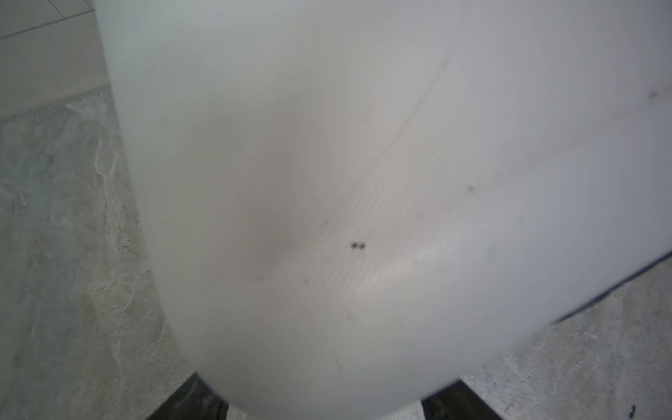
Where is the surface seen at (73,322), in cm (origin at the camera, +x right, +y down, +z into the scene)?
(-26.7, 9.9, 24.9)

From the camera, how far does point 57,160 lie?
32.6cm

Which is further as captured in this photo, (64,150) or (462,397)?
(64,150)

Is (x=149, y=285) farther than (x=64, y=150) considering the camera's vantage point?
No

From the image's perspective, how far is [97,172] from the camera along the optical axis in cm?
31.5

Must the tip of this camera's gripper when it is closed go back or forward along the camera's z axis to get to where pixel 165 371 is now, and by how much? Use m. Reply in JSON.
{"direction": "forward", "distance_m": 0.134}

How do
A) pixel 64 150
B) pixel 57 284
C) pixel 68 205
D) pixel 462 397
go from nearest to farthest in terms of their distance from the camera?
pixel 462 397 → pixel 57 284 → pixel 68 205 → pixel 64 150

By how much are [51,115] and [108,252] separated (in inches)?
10.22

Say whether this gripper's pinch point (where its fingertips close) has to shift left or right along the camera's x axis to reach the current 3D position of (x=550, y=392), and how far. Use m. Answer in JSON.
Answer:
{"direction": "right", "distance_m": 0.201}

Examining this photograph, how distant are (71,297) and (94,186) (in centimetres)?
13.3

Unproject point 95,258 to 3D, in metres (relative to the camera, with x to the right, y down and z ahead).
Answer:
(-0.267, 0.038, 0.273)

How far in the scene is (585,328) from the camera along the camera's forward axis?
8.78 inches

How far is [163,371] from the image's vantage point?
0.748ft

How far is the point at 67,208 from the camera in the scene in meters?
0.298

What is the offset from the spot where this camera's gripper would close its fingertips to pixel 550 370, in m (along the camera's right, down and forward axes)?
(0.206, 0.074, 0.119)

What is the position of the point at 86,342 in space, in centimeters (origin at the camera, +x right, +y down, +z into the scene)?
(-24.6, 11.5, 24.1)

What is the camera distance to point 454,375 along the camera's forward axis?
61 millimetres

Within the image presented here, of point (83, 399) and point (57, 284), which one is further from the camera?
point (57, 284)

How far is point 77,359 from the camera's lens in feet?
0.774

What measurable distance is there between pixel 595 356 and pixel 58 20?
745mm

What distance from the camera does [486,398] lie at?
0.208 metres

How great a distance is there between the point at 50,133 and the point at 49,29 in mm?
137

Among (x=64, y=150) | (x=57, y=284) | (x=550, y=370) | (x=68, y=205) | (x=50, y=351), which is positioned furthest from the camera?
(x=64, y=150)

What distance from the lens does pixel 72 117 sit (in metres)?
0.354

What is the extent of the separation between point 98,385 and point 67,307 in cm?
9.1

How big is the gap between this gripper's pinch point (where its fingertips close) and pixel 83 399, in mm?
285

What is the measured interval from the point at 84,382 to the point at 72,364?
24mm
